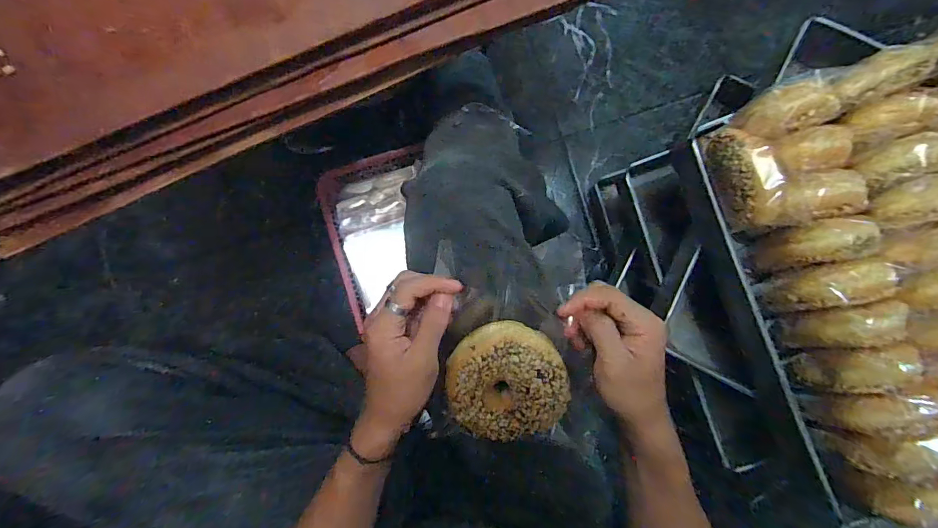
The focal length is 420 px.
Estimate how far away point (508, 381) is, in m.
0.314
